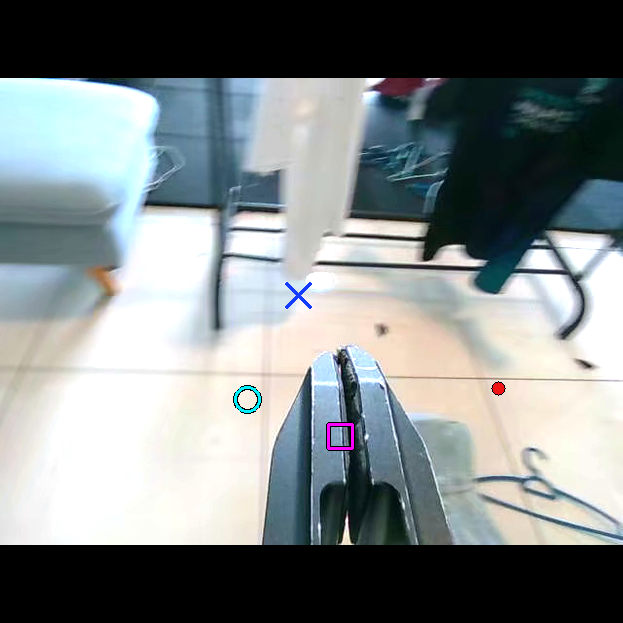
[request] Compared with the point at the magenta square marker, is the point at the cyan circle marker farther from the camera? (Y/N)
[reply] Y
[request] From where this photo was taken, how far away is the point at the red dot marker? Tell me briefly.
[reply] Looks like 40.0 inches.
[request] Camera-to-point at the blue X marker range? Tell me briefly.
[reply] Maybe 44.3 inches.
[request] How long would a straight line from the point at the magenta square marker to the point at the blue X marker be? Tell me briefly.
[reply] Best guess: 41.6 inches.
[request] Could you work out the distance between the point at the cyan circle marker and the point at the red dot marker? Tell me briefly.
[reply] Looks like 25.0 inches.
